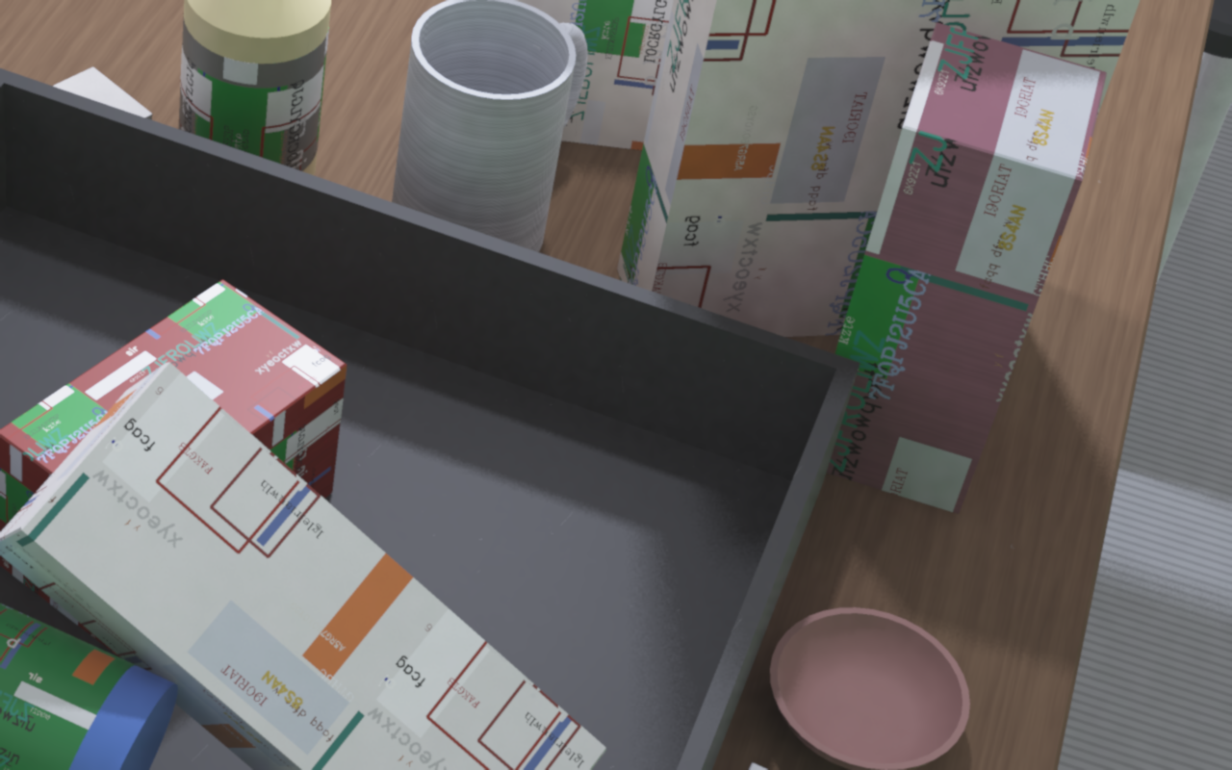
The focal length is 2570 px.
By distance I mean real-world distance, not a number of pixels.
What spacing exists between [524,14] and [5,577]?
348 millimetres

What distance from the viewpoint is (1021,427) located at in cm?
117.7

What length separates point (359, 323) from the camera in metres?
1.15

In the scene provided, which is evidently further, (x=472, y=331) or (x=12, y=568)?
(x=472, y=331)

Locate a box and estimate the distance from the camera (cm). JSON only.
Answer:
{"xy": [959, 259], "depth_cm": 103.7}

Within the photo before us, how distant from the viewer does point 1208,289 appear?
94.38 inches

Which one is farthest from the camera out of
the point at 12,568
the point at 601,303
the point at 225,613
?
the point at 601,303

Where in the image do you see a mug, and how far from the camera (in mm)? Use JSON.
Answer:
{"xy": [483, 135], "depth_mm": 1129}

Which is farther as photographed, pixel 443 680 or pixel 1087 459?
pixel 1087 459

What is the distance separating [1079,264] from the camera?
4.152ft

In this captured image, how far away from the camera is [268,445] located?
1008 mm

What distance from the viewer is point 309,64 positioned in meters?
1.16

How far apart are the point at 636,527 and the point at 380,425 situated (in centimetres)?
12.0

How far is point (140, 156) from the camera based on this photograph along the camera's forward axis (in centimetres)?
112.5

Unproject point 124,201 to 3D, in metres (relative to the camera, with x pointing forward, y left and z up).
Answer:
(1.147, 0.219, 0.082)

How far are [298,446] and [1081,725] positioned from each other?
111.3cm

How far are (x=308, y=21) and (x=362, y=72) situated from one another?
0.14m

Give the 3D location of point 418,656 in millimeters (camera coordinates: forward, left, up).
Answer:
(873, 67, -92)

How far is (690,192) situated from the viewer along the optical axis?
111.5cm
